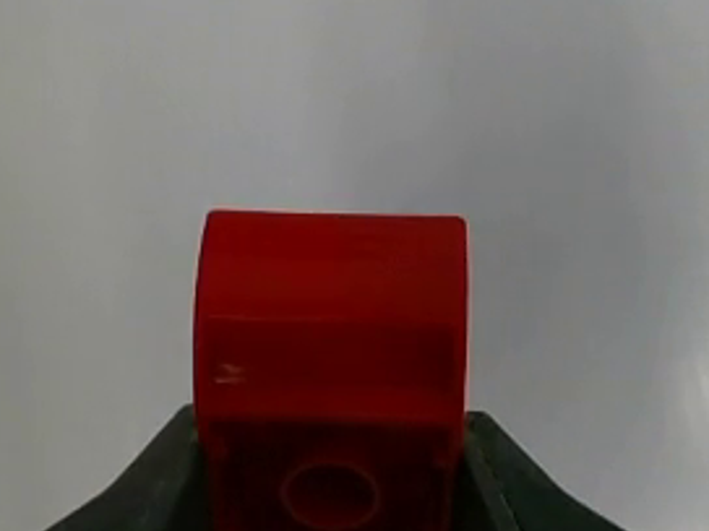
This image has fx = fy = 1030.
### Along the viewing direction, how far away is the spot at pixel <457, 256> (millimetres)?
roughly 120 millimetres

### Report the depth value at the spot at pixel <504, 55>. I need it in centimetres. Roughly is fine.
roughly 33 centimetres

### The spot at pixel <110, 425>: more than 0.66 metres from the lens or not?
no

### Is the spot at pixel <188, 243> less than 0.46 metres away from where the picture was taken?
yes

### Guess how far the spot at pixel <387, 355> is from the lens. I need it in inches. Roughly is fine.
roughly 5 inches

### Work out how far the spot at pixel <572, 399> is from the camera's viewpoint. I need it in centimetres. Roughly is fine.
roughly 31 centimetres

